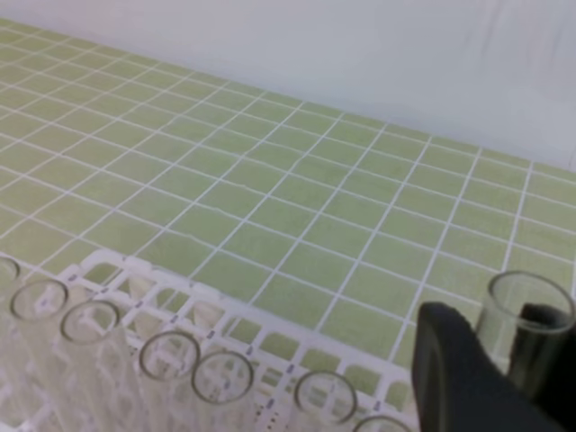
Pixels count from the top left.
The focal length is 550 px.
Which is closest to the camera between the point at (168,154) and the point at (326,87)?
the point at (168,154)
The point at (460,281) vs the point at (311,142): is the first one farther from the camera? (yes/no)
no
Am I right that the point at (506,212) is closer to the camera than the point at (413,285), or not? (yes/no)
no
